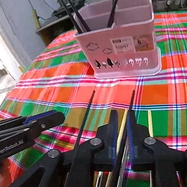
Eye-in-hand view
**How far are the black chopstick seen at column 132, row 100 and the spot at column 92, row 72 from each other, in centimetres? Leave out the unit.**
13.6

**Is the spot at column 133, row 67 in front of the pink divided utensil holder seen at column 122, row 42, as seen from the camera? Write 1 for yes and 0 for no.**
0

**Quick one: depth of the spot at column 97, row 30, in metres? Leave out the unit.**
0.211

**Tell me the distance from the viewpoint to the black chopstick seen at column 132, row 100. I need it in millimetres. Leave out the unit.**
225

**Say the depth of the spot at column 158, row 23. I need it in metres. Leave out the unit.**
0.367

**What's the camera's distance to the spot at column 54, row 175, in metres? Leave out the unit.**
0.061

